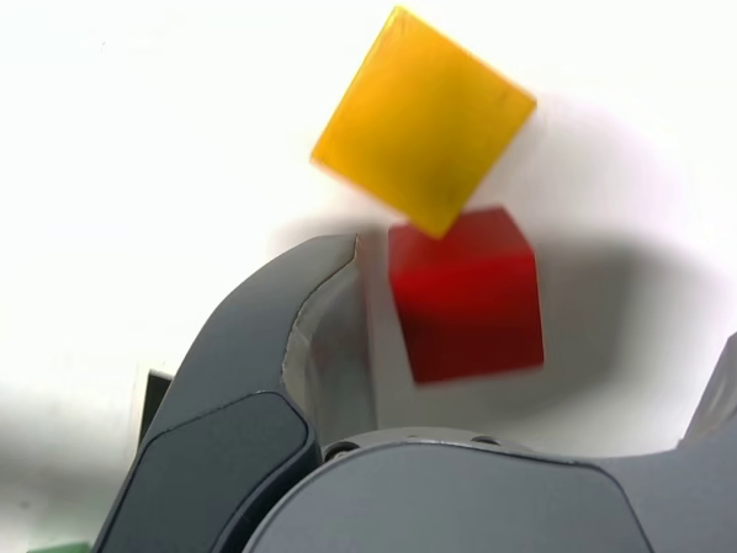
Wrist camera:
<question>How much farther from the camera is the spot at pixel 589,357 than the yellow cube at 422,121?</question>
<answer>approx. 0.076m</answer>
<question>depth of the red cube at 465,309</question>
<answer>approx. 0.130m</answer>
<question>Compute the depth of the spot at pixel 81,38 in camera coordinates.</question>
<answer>approx. 0.146m</answer>
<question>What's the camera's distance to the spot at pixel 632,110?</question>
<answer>approx. 0.148m</answer>
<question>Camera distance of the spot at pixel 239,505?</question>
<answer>approx. 0.059m</answer>
